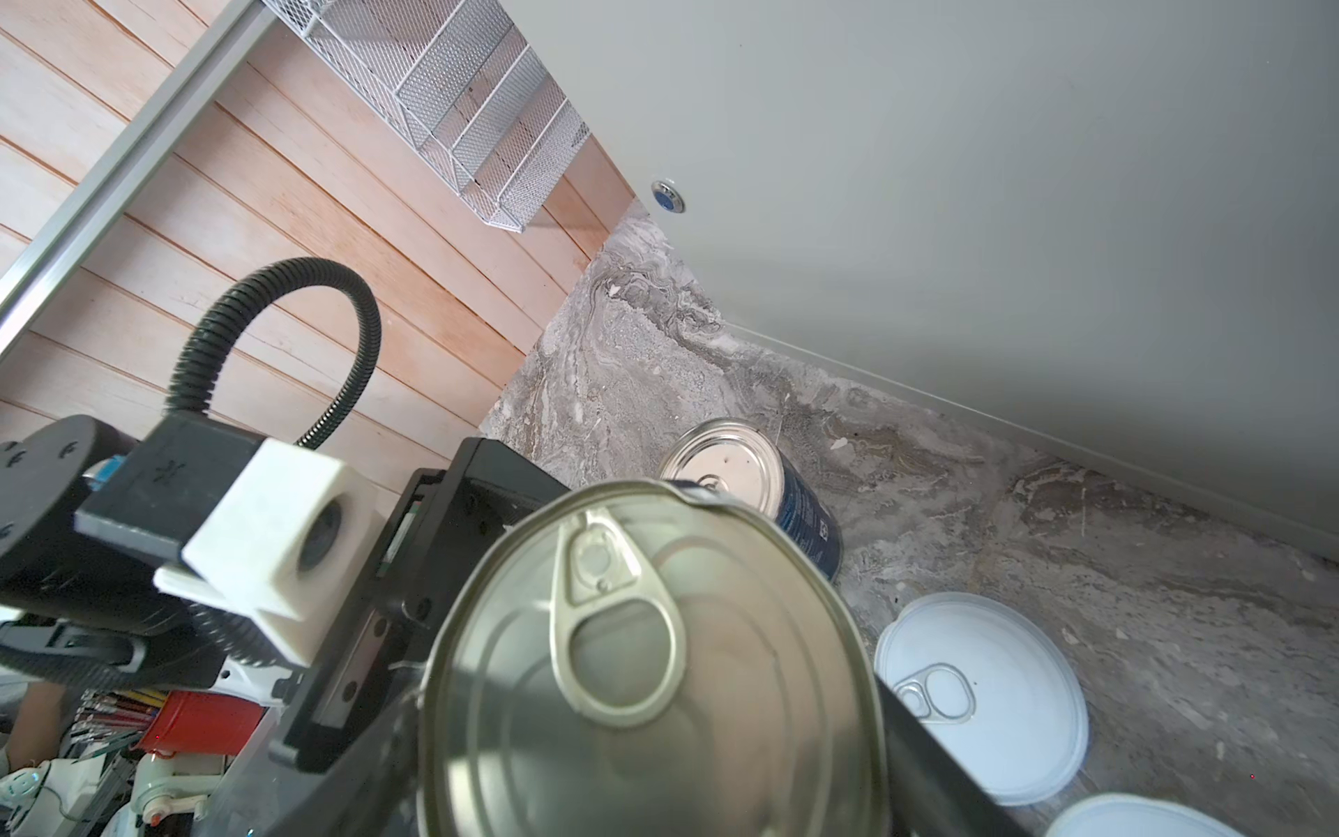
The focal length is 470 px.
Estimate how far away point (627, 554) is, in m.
0.08
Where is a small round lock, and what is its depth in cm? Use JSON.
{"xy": [667, 196], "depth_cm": 31.9}
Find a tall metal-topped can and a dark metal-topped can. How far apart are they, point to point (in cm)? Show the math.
Tall metal-topped can: at (722, 457), depth ~ 27.8 cm
Dark metal-topped can: at (653, 690), depth ~ 7.4 cm
Gap in the image plane ~ 5.0 cm
Depth gap = 27.8 - 7.4 = 20.4 cm
Distance = sqrt(gap in the image plane**2 + depth gap**2) = sqrt(5.0**2 + 20.4**2) = 21.0 cm
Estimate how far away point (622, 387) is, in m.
0.54
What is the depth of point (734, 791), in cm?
6.8
